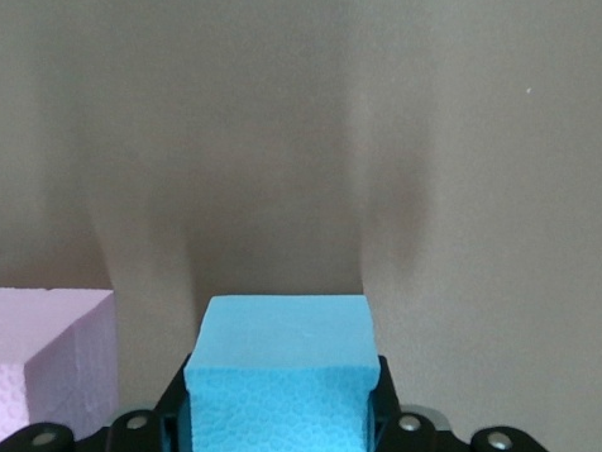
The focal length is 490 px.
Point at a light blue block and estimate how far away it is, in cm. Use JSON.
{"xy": [282, 371], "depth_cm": 13.1}
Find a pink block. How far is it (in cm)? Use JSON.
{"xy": [1, 358], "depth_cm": 13.3}
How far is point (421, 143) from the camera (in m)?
0.18
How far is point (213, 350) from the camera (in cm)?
13.7
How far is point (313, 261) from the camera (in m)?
0.19
